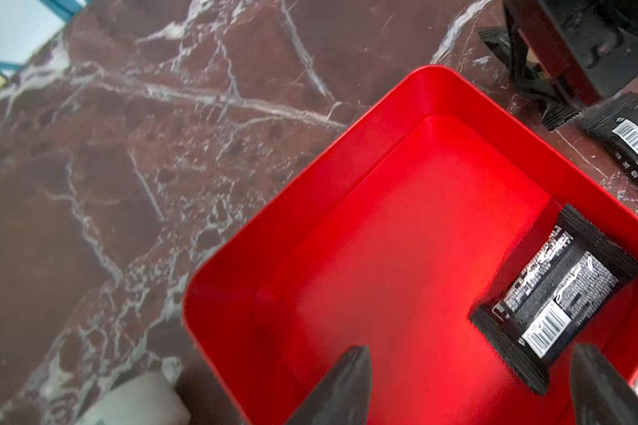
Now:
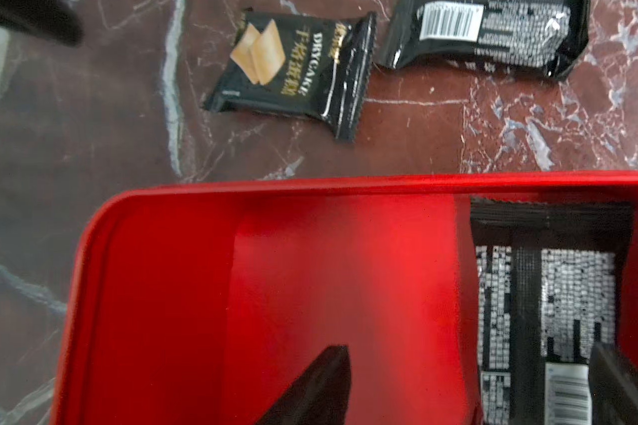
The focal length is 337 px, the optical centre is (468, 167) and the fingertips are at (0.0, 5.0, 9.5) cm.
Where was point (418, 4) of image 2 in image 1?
[621, 115]
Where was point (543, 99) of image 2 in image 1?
out of view
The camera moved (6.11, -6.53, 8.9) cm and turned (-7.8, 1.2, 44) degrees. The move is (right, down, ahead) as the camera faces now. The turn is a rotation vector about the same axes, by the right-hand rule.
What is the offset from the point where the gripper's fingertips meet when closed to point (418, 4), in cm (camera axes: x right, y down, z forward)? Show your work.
In image 1: (621, 115)
Lens distortion: small
With the camera's turn undone = (621, 115) rotated by (7.8, -1.2, -44) degrees = (521, -23)
Parallax in x = 521 - 418 = 103 px
Pixels from centre = 521 - 468 = 53 px
Depth = (focal length * move right - pixels from centre * move ahead) / parallax = (337 * 6.11 - 53 * 8.9) / 103 = (2059.07 - 471.7) / 103 = 1587.37 / 103 = 15.4 cm
Right of the camera ≈ -2.3 cm
Down from the camera ≈ -7.0 cm
Offset = (right, down, depth) - fingertips = (-2.3, -7.0, 15.4) - (0.0, 5.0, 9.5) = (-2.3, -12.0, 5.9) cm
Between the fingers? no
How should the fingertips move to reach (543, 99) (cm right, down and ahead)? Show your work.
In image 1: out of view, so can't triangulate
Estimated depth ≈ 14.4 cm
Right of the camera ≈ 3.2 cm
Down from the camera ≈ -2.7 cm
Offset = (right, down, depth) - fingertips = (3.2, -2.7, 14.4) - (0.0, 5.0, 9.5) = (3.2, -7.7, 4.9) cm
Between the fingers? no
